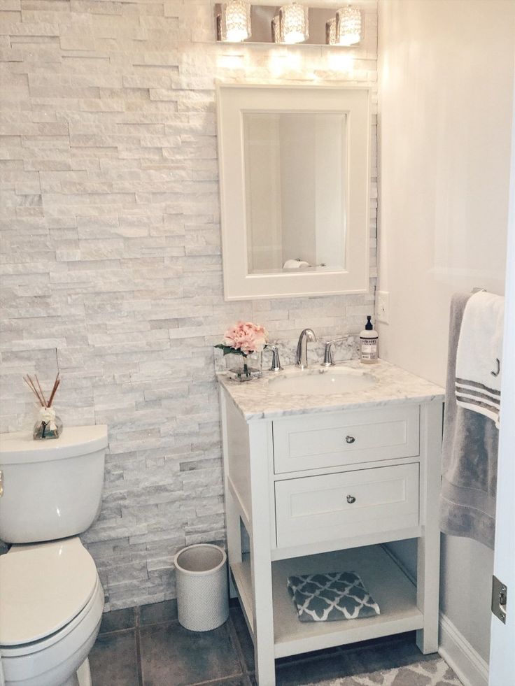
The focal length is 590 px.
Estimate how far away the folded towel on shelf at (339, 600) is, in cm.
200.2
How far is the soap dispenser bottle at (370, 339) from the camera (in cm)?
222.3
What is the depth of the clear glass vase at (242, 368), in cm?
217.8
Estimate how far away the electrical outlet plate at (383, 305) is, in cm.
224.8
